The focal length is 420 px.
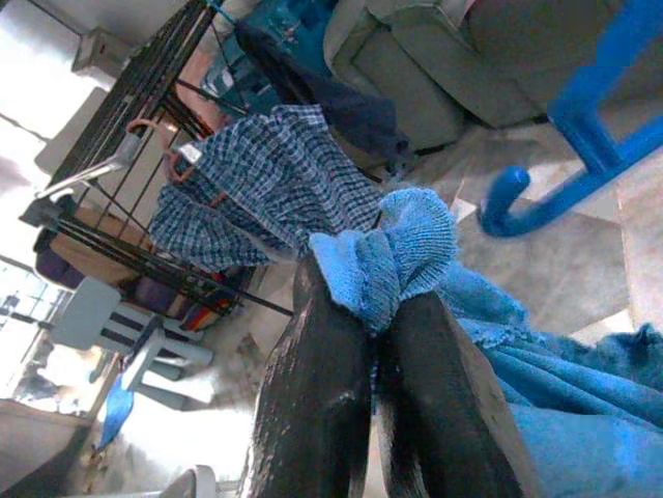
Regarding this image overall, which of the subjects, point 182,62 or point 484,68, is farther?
point 484,68

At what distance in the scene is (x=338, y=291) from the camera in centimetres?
6.9

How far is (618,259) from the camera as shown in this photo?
0.81 metres

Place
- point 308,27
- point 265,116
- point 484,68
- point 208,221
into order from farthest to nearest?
point 308,27, point 484,68, point 208,221, point 265,116

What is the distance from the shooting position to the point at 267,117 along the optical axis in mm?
696

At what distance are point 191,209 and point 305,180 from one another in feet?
0.74

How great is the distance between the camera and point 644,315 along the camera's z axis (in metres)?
0.74

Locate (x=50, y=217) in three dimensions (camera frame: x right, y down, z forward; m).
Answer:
(-0.742, -0.079, 1.082)

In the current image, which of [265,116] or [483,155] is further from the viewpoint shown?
[483,155]

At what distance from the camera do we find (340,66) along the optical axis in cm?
112.8

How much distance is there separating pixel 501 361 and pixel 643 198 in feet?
3.05

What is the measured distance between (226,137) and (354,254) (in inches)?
26.74

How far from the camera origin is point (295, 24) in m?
1.13

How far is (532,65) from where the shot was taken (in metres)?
0.87

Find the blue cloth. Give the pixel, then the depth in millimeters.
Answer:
(399, 253), 75 millimeters

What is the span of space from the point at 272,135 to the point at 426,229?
0.66 m

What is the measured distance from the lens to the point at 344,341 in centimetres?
6.3

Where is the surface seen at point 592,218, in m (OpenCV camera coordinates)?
(0.542, -0.062, 0.880)
